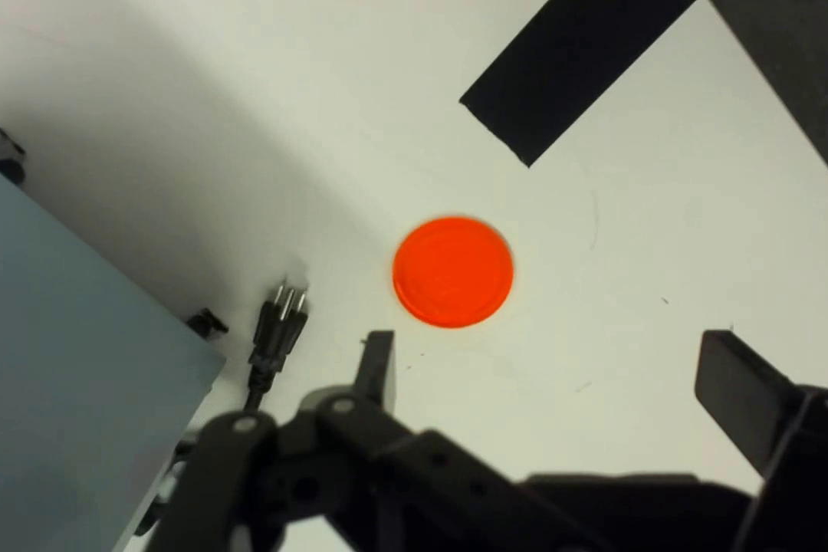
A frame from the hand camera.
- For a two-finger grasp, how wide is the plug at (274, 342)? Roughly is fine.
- 2 cm
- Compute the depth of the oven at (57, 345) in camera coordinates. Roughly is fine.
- 21 cm
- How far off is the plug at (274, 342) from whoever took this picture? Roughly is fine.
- 31 cm
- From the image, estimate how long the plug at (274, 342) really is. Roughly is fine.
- 7 cm
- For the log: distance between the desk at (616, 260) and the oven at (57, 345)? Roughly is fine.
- 26 cm
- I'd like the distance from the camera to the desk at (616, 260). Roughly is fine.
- 31 cm
